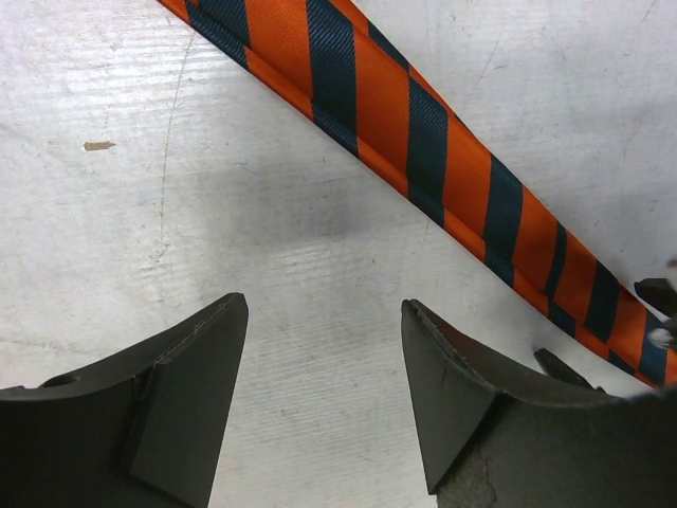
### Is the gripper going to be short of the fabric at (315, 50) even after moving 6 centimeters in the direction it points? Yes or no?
yes

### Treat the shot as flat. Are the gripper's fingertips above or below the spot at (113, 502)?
above

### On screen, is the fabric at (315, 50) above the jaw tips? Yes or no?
yes

